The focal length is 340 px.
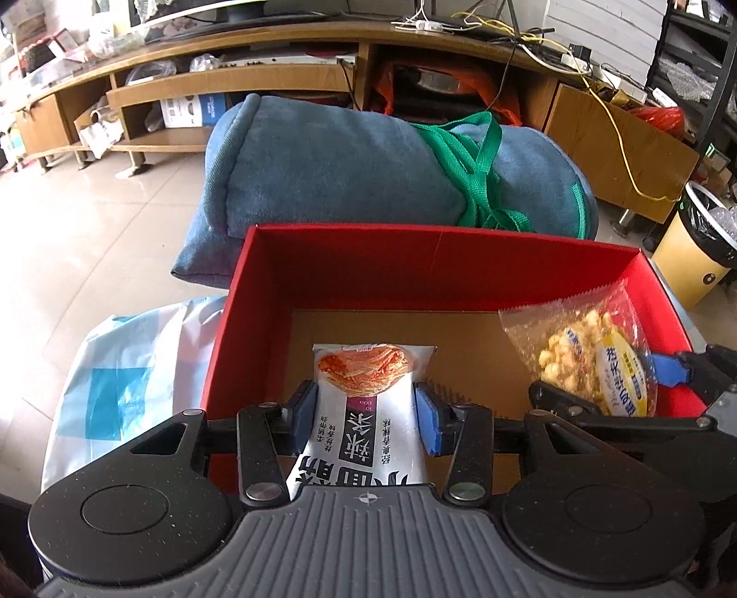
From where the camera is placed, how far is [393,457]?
0.126 m

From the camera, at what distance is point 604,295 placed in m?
0.177

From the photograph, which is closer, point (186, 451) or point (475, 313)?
point (186, 451)

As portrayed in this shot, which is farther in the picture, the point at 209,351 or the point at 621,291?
the point at 209,351

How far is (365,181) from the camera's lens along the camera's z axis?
22.0cm

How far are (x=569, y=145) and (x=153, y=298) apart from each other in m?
0.912

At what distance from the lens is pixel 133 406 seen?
0.616 ft

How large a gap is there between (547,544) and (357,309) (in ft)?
0.678

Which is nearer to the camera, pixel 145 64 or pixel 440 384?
pixel 440 384

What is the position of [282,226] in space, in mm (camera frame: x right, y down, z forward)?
(-50, -50, 193)

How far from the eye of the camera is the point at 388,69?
604 mm

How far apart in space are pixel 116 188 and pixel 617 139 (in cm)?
134.2

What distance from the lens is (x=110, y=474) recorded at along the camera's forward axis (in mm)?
53

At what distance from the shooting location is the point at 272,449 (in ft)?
0.250

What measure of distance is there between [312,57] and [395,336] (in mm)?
630

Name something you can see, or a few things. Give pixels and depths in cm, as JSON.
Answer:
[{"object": "cardboard floor", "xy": [465, 349], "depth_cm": 22.5}, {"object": "white spicy-strip packet", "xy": [364, 409], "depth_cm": 13.5}, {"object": "red box", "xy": [442, 256], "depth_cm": 21.1}]

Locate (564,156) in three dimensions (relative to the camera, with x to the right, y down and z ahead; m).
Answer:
(0.214, -0.169, 0.305)

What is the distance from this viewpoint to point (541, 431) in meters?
0.081
